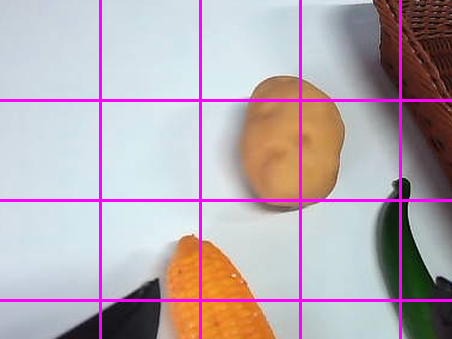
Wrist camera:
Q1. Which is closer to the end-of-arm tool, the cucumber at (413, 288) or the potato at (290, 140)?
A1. The potato

